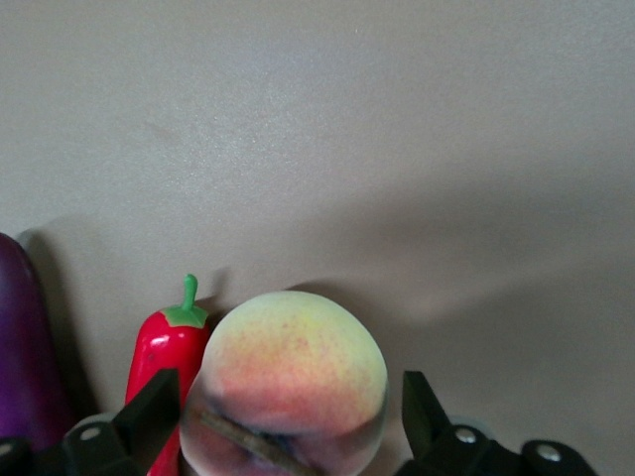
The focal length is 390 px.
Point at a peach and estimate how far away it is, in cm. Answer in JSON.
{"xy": [294, 372], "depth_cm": 12.3}
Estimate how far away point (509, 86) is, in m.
0.163
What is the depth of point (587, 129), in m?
0.163
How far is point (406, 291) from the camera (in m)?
0.180
